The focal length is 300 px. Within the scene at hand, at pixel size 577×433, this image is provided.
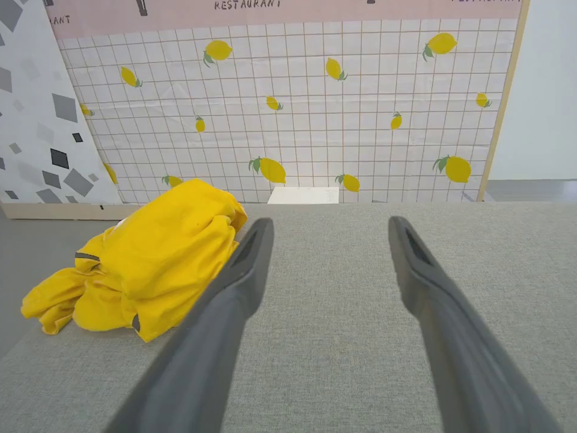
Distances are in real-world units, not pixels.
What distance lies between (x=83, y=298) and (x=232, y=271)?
0.931ft

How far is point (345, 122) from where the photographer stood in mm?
826

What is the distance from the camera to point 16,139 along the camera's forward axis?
3.396 ft

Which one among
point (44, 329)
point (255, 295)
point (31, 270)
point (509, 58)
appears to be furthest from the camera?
point (31, 270)

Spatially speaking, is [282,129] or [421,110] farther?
[282,129]

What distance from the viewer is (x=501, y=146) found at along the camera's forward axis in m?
0.941

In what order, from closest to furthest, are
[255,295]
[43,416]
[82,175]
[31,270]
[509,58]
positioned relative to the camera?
1. [255,295]
2. [43,416]
3. [509,58]
4. [31,270]
5. [82,175]

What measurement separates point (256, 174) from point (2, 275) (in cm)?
87.6

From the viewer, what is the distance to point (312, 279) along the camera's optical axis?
0.301 meters

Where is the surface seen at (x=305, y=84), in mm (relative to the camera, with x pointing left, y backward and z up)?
(-47, -788, 365)

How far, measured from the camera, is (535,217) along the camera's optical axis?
357 millimetres

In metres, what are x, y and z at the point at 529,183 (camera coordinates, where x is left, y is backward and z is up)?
(-0.905, -0.995, 0.125)

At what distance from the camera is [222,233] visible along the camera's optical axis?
0.960 ft

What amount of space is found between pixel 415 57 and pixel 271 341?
0.769 m

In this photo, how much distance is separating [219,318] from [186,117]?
935 millimetres

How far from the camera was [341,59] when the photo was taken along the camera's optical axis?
0.739 m

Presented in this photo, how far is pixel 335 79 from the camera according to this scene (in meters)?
0.768

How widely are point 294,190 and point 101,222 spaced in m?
0.778

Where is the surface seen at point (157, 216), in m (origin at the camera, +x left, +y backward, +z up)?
(0.116, -0.273, 0.001)

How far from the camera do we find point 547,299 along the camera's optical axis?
0.786 feet

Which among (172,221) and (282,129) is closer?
(172,221)

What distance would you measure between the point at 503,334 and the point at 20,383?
0.406m
